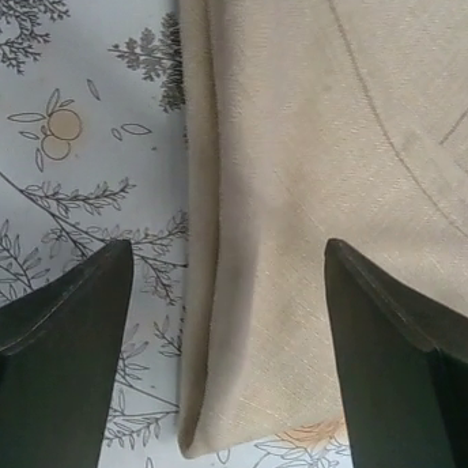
what's the forward distance to the tan napkin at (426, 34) from the fingertips along the gripper's pointing direction
No need to be exact.
8 centimetres
Should the hand be moved left or right to match up with the tan napkin?
right
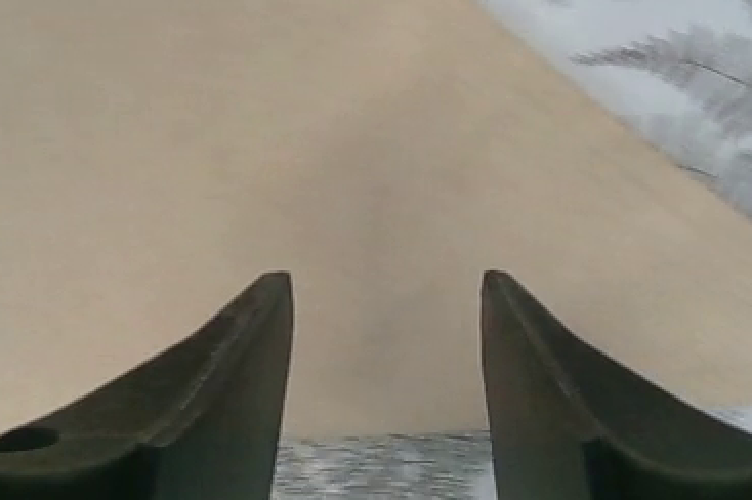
what's the forward distance to the tan napkin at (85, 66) from the fingertips along the gripper's pointing direction
No need to be exact.
8 centimetres
Should the hand be moved left or right to match up with the tan napkin?
left
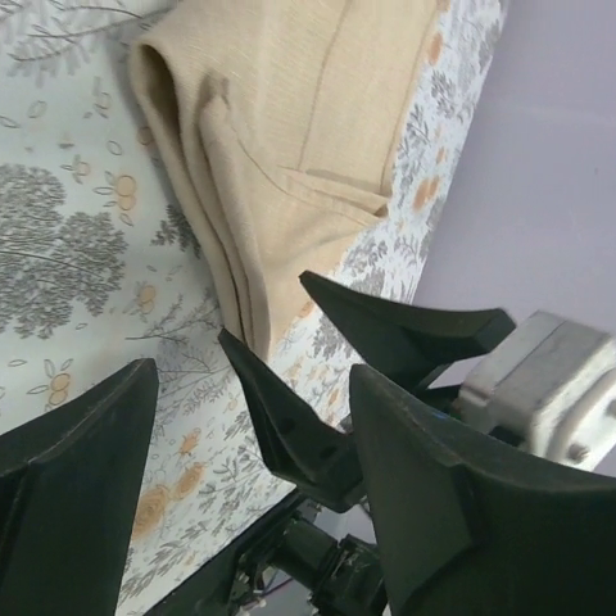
what's the forward distance to the tan napkin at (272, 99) from the fingertips along the gripper's pointing direction
No need to be exact.
20 centimetres
